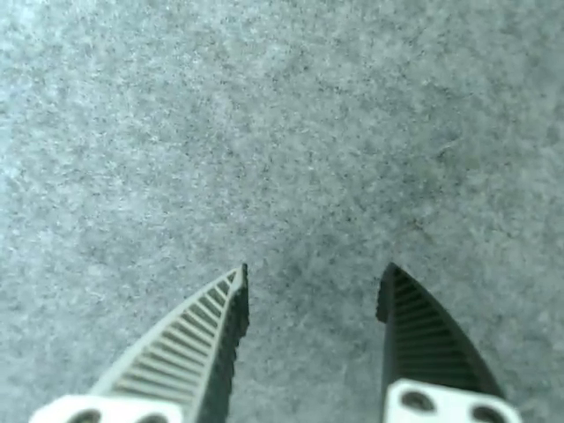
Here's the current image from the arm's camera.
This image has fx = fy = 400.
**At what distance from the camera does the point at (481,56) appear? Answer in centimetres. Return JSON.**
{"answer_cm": 16.5}

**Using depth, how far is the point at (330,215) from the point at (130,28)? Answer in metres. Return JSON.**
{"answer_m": 0.104}

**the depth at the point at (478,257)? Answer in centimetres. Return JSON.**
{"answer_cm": 16.7}

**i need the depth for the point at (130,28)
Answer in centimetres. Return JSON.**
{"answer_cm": 15.0}

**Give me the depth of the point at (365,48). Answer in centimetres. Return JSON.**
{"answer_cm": 16.0}

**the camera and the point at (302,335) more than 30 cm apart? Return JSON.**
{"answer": false}

